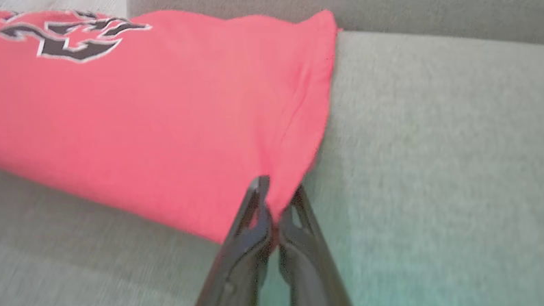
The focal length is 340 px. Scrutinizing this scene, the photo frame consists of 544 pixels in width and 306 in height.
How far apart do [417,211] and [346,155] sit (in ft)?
0.128

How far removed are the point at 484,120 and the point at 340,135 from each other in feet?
0.247

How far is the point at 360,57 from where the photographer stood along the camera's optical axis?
0.205m

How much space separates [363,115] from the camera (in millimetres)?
174

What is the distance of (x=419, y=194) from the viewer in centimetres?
14.3

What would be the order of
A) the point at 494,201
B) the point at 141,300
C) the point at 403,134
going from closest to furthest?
1. the point at 141,300
2. the point at 494,201
3. the point at 403,134

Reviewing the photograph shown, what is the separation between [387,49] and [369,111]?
0.060 m

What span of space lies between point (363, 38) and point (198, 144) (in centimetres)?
13.3

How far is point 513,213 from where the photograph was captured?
134mm

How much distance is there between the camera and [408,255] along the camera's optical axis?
0.126 metres

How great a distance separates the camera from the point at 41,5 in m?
0.939

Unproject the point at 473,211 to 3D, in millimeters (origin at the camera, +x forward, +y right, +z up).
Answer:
(135, 81, -24)

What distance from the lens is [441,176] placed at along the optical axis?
148 millimetres

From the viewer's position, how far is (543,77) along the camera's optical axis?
0.192m

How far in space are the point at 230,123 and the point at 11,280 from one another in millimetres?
107

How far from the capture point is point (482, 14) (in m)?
0.324

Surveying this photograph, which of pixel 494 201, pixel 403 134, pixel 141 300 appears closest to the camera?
pixel 141 300

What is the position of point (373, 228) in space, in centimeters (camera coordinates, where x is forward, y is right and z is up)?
(13.4, 4.0, -3.0)

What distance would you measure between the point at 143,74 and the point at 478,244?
0.175m

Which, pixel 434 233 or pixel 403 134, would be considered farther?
pixel 403 134

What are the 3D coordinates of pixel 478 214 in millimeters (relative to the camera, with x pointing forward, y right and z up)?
(134, 83, -25)

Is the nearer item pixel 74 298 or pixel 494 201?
pixel 74 298

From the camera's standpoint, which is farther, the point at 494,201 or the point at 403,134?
the point at 403,134
